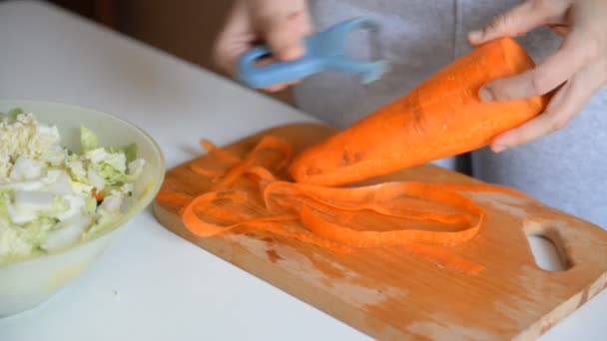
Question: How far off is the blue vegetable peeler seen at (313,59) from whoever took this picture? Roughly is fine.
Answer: 46 inches

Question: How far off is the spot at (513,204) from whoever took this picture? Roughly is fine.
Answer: 49 inches

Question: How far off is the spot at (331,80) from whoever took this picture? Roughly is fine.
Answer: 58 inches

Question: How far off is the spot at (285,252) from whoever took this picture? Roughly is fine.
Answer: 45 inches

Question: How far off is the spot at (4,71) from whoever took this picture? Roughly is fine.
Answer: 57 inches

